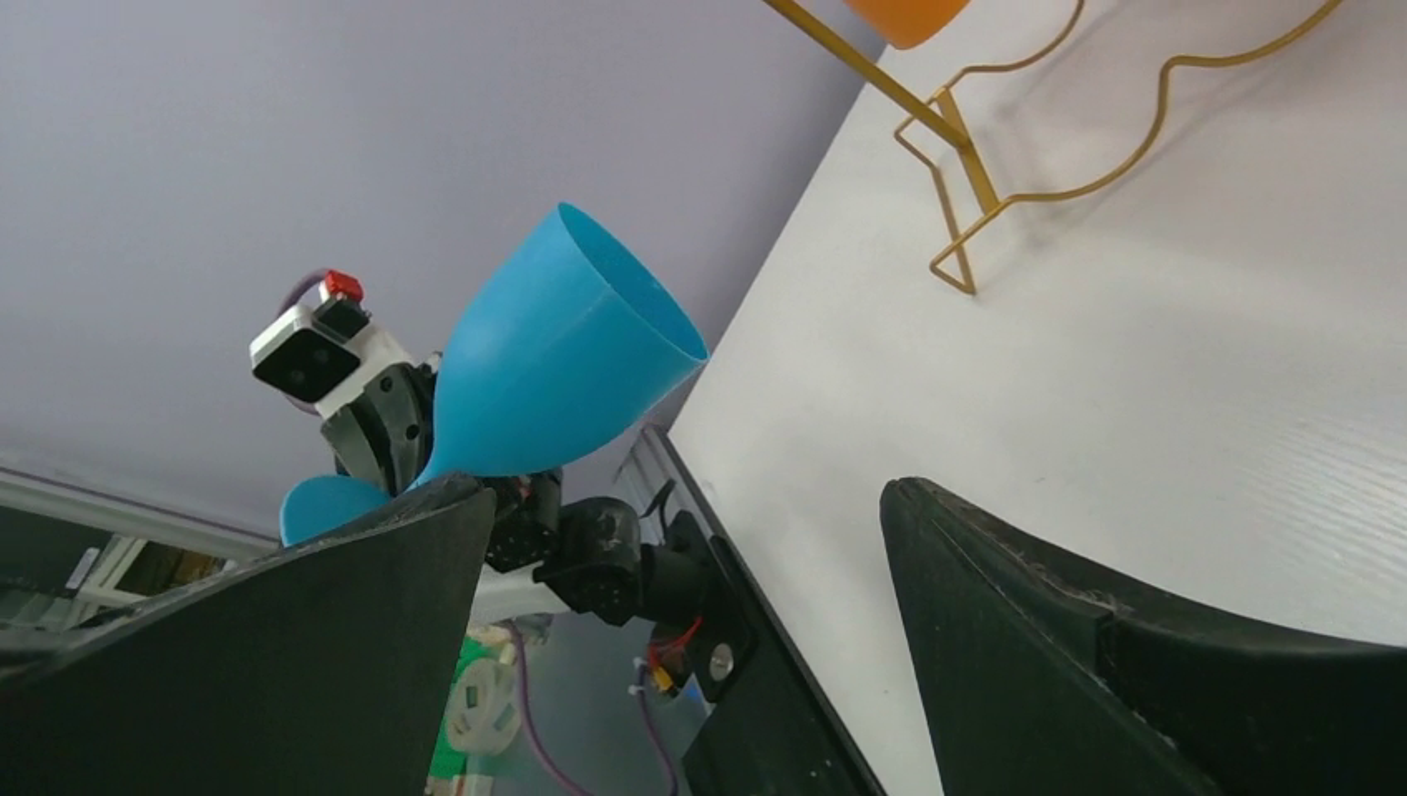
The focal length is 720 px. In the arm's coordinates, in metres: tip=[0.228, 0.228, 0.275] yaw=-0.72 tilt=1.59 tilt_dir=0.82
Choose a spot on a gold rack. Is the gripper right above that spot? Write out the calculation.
Gold rack: pixel (934, 115)
Going straight down, the gripper lands at: (1307, 720)
Error right in the picture ≈ 0.001 m
Error up in the picture ≈ 0.366 m
Picture right, in the arm's axes = (cos(yaw), sin(yaw)) = (cos(-0.72), sin(-0.72)) = (0.752, -0.659)
Picture up, in the arm's axes = (-sin(yaw), cos(yaw)) = (0.659, 0.752)
Move = error right × picture right + error up × picture up = 0.001 × (0.752, -0.659) + 0.366 × (0.659, 0.752) = (0.242, 0.275) m
New position = tip + move = (0.228, 0.228) + (0.242, 0.275) = (0.470, 0.503) m
Distance to move = √(0.242² + 0.275²) = 0.366 m
Lined up (within 0.02 m)? 0.366 ≥ 0.02, so no
